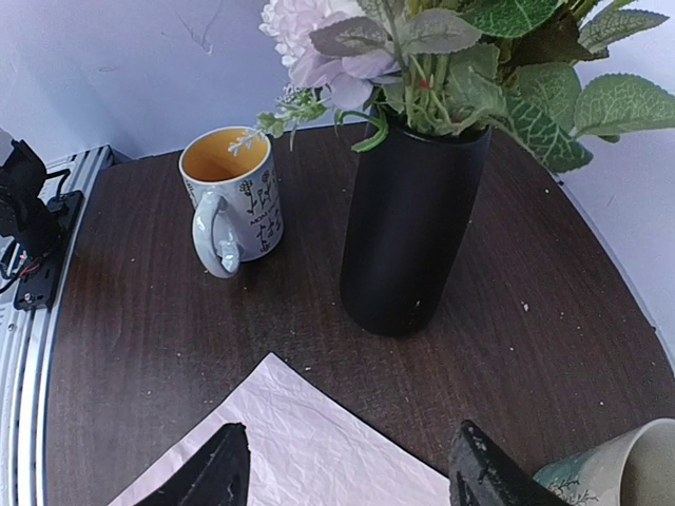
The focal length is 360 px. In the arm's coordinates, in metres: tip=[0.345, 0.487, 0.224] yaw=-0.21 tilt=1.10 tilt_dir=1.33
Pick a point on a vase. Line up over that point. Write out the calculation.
Vase: at (416, 187)
Spot straight below the gripper: (336, 478)
Error right in the image ≈ 0.040 m
Error up in the image ≈ 0.133 m
Image right, in the arm's axes = (cos(yaw), sin(yaw)) = (cos(-0.21), sin(-0.21)) = (0.978, -0.208)
Image up, in the arm's axes = (-sin(yaw), cos(yaw)) = (0.208, 0.978)
Move = error right × image right + error up × image up = 0.040 × (0.978, -0.208) + 0.133 × (0.208, 0.978) = (0.067, 0.122) m
New position = tip + move = (0.345, 0.487) + (0.067, 0.122) = (0.412, 0.609) m
Distance to move = √(0.067² + 0.122²) = 0.139 m
Lined up already (within 0.02 m)? 0.139 ≥ 0.02, so no
